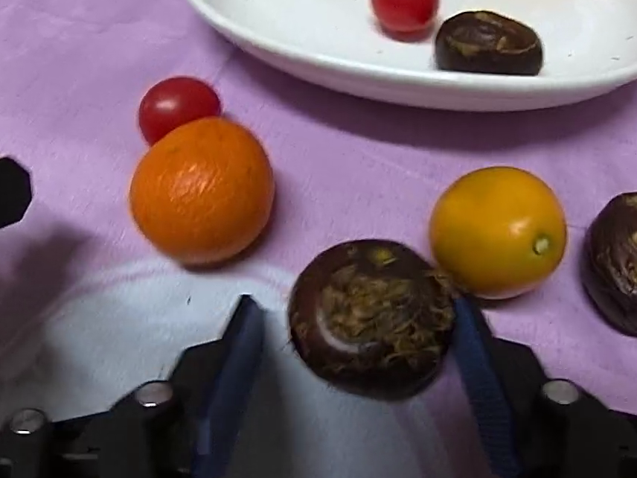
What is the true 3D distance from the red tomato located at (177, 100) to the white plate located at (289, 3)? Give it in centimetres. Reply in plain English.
Best guess: 9.5 cm.
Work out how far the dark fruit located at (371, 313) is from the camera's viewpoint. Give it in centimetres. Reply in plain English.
It's roughly 10.5 cm from the lens.
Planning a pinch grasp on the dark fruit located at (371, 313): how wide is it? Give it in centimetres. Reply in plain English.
Maybe 4.1 cm.
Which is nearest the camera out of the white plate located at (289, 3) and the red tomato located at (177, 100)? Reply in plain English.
The red tomato, I think.
